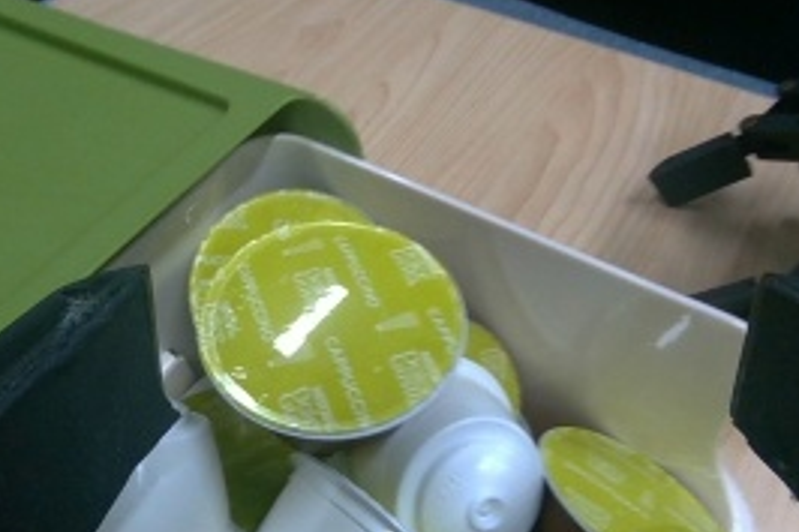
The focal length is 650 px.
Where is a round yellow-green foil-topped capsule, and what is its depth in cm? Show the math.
Pixel: (331, 338)
Opposite edges: (202, 330), (467, 330)
Size in the image = 467 - 202 = 265 px
Real size ≈ 5.1 cm
Distance = focal length * real size / size in the image = 650 * 5.1 / 265 = 12.5 cm
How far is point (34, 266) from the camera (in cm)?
13.0
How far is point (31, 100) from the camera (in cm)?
16.7
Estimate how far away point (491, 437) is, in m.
0.141
